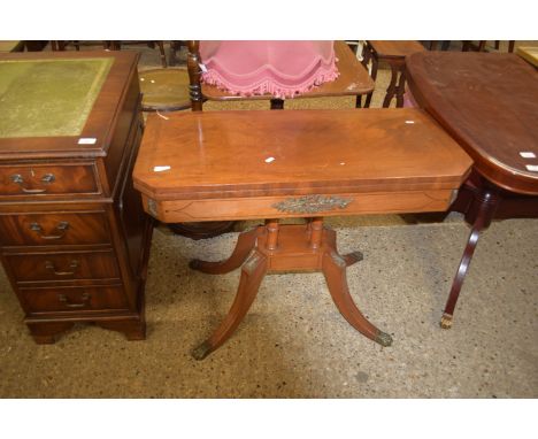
Question: Longest side of the table apron — how long?
Answer: 85 cm.

Question: Depth estimate for the table apron, please.
Answer: 181 cm.

Question: Need depth of the pink lampshade from the camera.
Answer: 221 cm.

Question: Longest side of the pink lampshade — how long?
Answer: 44 cm.

Question: Depth of the tapered table leg at x=478, y=225 from the viewer?
Answer: 218 cm.

